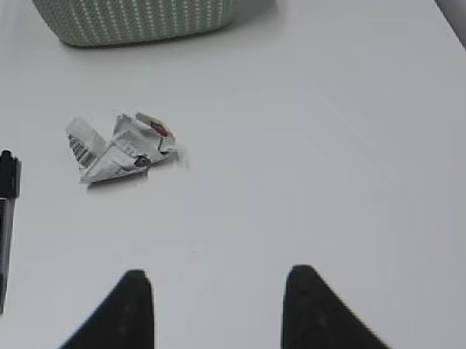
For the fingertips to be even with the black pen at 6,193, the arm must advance 29 centimeters.
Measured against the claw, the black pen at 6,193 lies left.
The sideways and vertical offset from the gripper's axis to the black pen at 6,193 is 15 centimeters to the left and 10 centimeters down.
